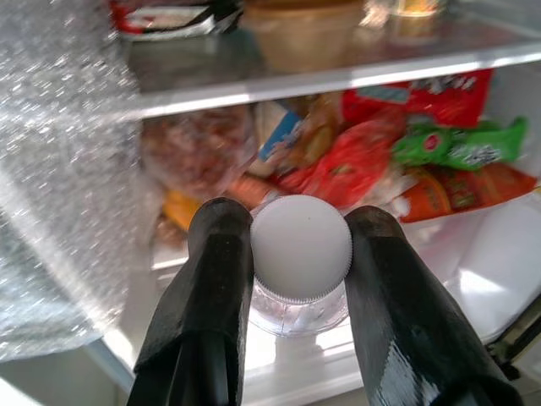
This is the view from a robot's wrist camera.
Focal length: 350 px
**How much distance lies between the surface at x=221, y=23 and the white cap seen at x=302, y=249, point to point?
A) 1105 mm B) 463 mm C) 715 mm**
B)

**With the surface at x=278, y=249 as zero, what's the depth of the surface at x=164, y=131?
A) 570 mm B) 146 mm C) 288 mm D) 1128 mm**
C)

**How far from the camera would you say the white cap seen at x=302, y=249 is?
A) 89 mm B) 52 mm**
A)

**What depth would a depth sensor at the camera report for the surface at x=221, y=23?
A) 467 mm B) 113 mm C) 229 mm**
A)

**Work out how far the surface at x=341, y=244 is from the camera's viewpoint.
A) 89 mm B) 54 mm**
A)

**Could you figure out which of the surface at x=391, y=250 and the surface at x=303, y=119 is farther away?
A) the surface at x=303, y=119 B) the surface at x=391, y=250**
A)

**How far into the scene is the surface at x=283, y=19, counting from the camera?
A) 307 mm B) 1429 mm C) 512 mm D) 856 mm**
A)

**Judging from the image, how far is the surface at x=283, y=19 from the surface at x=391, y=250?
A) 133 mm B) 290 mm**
B)

